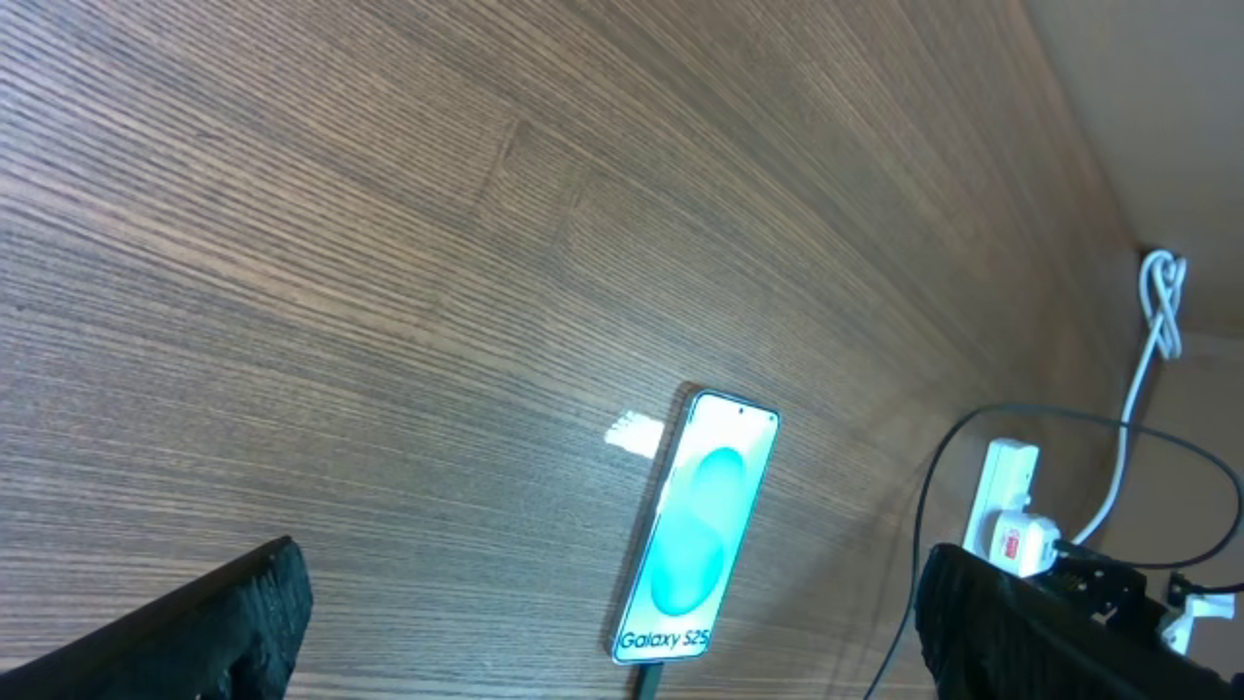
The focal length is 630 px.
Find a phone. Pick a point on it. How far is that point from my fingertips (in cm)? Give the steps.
Where the fingertips would meet: pixel (616, 574), depth: about 9.5 cm
Phone: pixel (724, 444), depth: about 33.1 cm
Forward = object depth - fingertip depth = 33.1 - 9.5 = 23.6 cm
Right of the fingertips: about 5.4 cm
Down from the fingertips: about 1.5 cm
Straight-line distance = sqrt(forward^2 + right^2 + down^2) = sqrt(23.6^2 + 5.4^2 + 1.5^2) = 24.3 cm
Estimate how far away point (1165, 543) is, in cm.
77.9
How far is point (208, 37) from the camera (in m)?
0.181
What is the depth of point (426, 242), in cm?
22.9
